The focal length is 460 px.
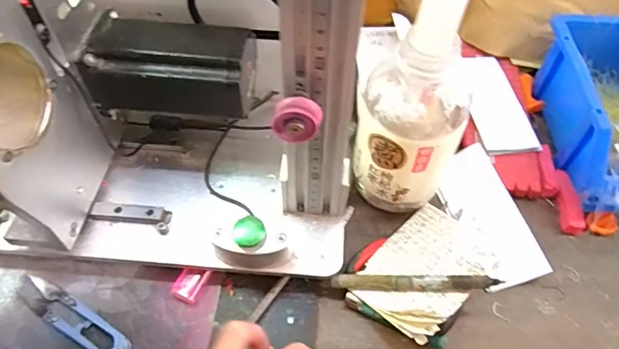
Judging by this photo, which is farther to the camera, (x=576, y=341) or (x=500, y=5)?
(x=500, y=5)

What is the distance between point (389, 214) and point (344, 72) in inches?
6.70

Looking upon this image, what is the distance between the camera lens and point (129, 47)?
0.322 meters

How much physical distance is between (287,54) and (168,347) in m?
0.220

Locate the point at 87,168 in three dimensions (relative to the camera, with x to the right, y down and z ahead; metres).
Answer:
(-0.171, -0.005, 0.351)

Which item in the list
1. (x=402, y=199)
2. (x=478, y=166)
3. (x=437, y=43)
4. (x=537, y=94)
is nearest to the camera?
(x=437, y=43)

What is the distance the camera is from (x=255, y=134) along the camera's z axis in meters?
0.403

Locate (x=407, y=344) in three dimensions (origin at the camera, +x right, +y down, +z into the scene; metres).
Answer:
(0.070, 0.122, 0.328)

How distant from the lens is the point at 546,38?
17.71 inches

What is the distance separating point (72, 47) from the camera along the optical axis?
1.022ft

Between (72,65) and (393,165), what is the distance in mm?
234

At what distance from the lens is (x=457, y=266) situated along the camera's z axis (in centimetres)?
33.9

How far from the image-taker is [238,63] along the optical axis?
1.043 ft

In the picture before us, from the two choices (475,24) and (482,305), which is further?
(475,24)

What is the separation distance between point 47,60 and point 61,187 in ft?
0.307

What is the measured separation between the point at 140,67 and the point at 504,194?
0.306 meters

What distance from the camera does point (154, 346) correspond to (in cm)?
32.2

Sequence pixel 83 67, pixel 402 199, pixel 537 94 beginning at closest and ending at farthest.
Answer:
pixel 83 67 → pixel 402 199 → pixel 537 94

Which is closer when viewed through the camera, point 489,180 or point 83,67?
point 83,67

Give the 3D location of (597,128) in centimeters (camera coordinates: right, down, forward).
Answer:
(22.1, -3.5, 35.0)

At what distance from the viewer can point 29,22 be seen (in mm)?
269

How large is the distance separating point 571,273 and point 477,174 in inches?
4.11

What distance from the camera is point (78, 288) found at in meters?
0.345
